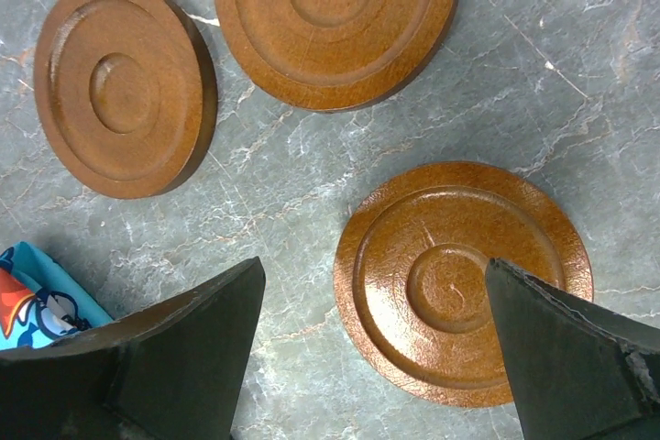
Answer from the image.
Measure the gap from the fingertips to the blue fish-print cloth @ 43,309.
0.189 m
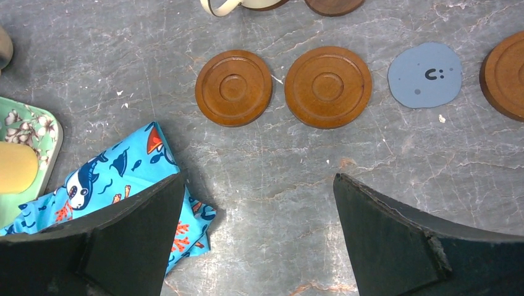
Measure the gap from the fingertips to the ringed brown coaster @ 503,65.
0.340 m
